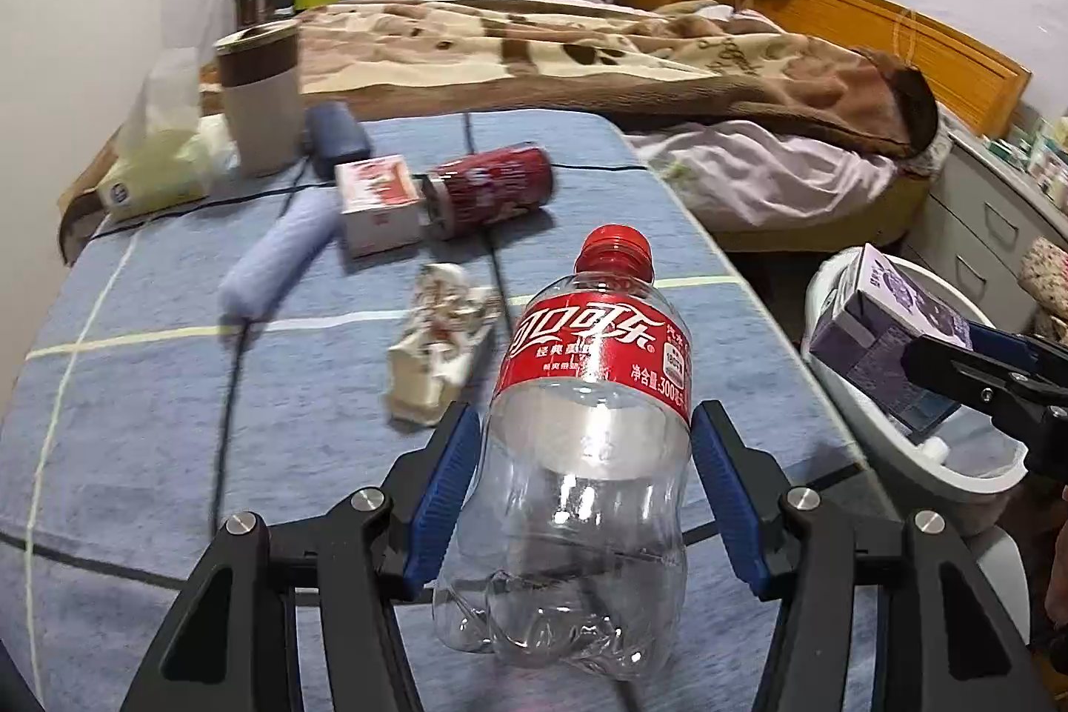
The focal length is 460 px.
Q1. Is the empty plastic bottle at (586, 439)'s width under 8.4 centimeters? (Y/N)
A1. Y.

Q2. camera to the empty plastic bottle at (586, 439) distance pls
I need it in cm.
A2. It's 10.3 centimeters away.

